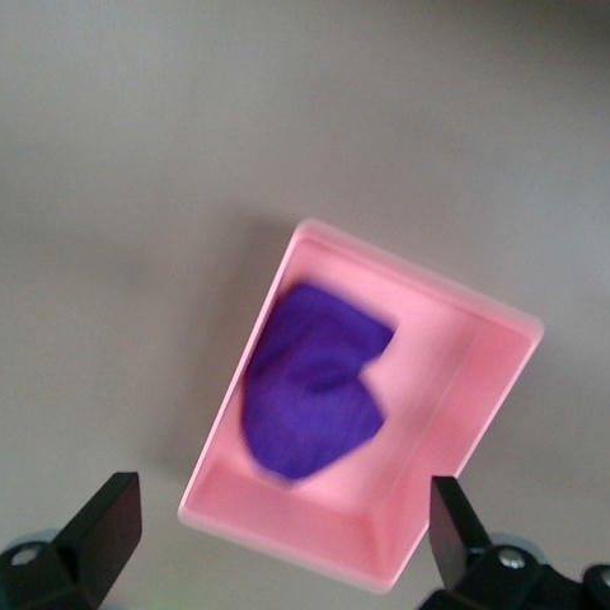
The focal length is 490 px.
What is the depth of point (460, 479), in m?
0.60
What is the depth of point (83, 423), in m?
0.58
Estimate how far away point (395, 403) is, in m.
0.57
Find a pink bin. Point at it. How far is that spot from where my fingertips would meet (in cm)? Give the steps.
Where the fingertips would meet: pixel (291, 486), depth ≈ 16.4 cm
Pink bin: pixel (352, 524), depth ≈ 59.9 cm
Forward = object depth - fingertip depth = 59.9 - 16.4 = 43.5 cm
Right of the fingertips ≈ 4.6 cm
Down from the fingertips ≈ 20.6 cm
Straight-line distance = sqrt(forward^2 + right^2 + down^2) = sqrt(43.5^2 + 4.6^2 + 20.6^2) = 48.4 cm
